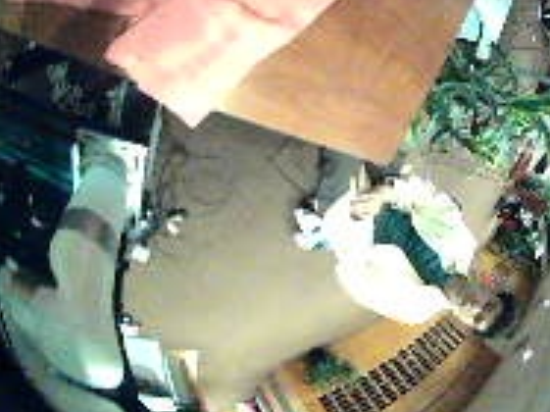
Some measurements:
the point at (495, 107) depth: 0.430 metres.
deeper object, the point at (233, 30) vs the point at (325, 130): The point at (325, 130).
the point at (498, 119) vs the point at (372, 27) depth delta: 0.219 metres.
line length the point at (325, 130) to the point at (525, 248): 7.055 metres.
measured depth of the point at (525, 248): 3.455 metres.
the point at (233, 160) z-depth: 1.177 metres.
the point at (233, 160) to the point at (233, 30) straight line: 0.961 metres.
